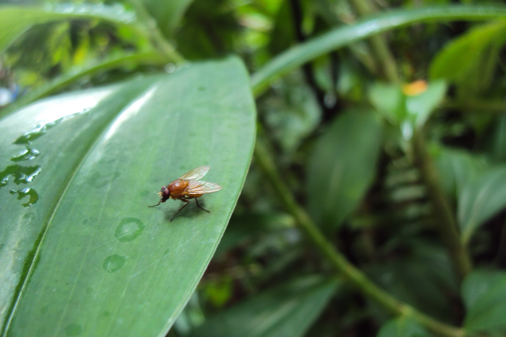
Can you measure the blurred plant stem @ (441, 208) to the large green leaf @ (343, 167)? 4 cm
